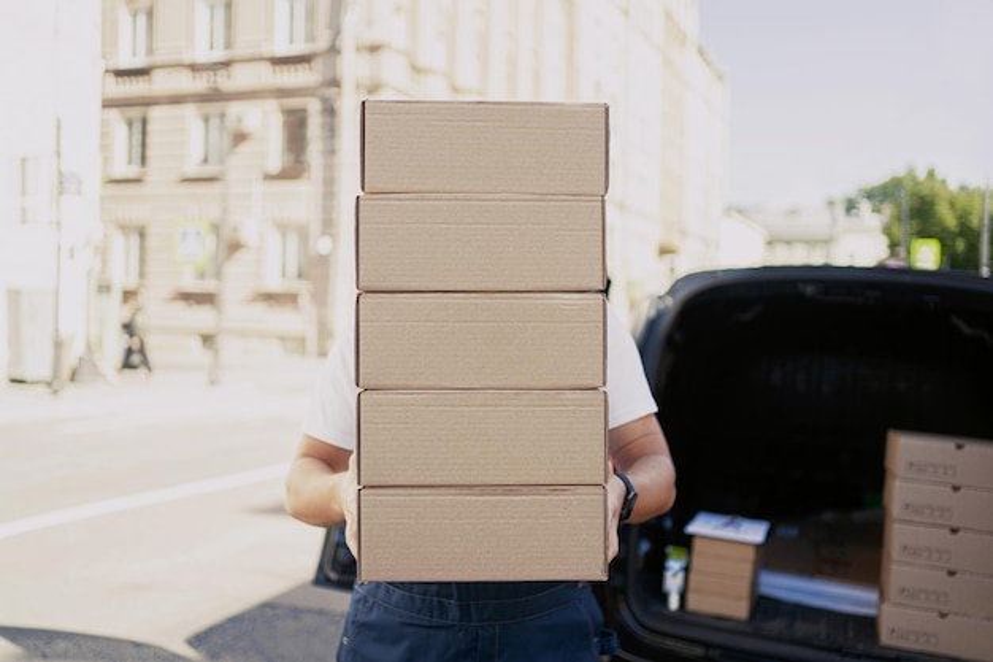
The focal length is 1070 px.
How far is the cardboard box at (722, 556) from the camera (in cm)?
386.5
